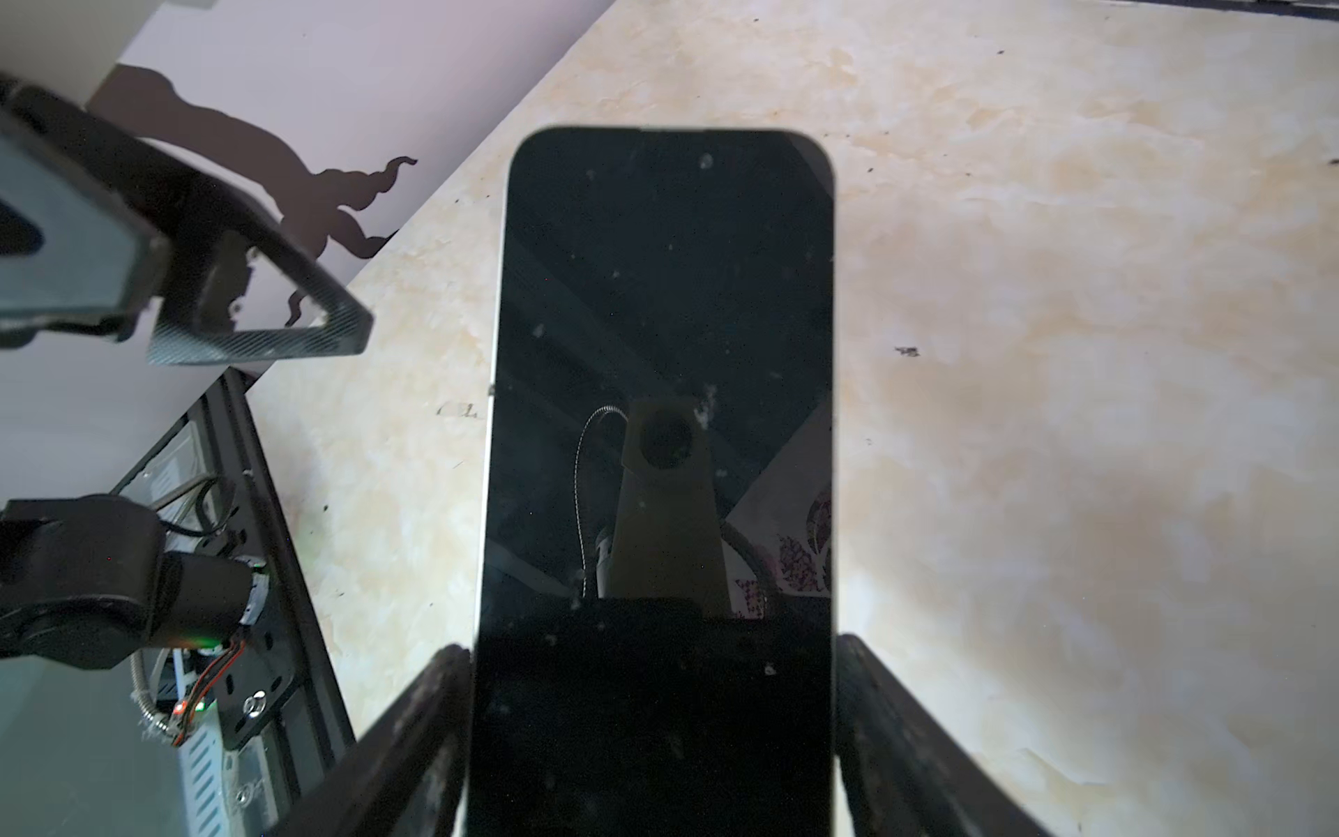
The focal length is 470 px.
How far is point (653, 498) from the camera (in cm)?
8.8
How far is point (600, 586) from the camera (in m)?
0.087
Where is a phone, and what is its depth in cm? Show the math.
Position in the image: (660, 363)
Edge pixels: (486, 480), (832, 488)
Apparent span = sqrt((832 - 486)^2 + (488 - 480)^2) = 346 px
Physical span: about 6.6 cm
Distance from the camera = focal length * physical span / apparent span = 470 * 6.6 / 346 = 9.0 cm
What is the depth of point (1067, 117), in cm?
30.5
